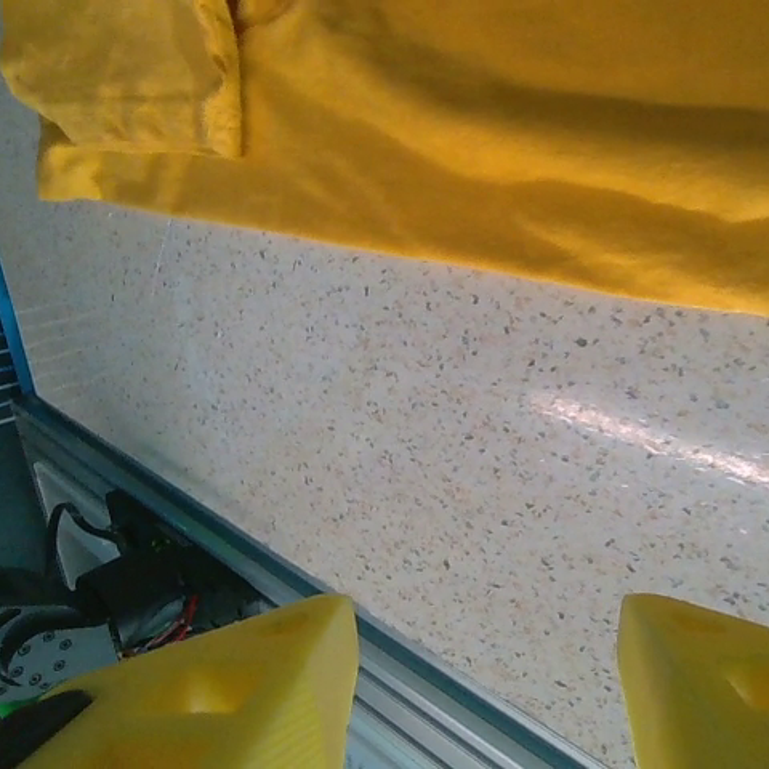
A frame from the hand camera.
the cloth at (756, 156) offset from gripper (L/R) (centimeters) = right by 7.0
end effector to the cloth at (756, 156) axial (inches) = 4.0
